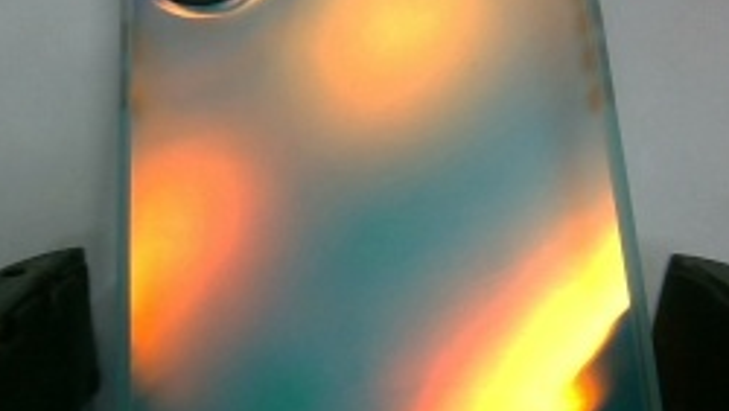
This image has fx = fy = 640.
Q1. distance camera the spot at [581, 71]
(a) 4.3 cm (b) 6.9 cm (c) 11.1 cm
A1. c

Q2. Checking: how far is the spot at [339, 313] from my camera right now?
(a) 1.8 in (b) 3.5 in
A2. b

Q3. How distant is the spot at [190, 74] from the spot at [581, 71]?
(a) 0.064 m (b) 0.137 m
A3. a

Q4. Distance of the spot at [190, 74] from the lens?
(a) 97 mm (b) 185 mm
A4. a

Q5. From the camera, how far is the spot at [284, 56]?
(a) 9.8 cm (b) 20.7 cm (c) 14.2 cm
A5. a

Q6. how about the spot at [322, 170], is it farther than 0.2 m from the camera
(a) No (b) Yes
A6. a

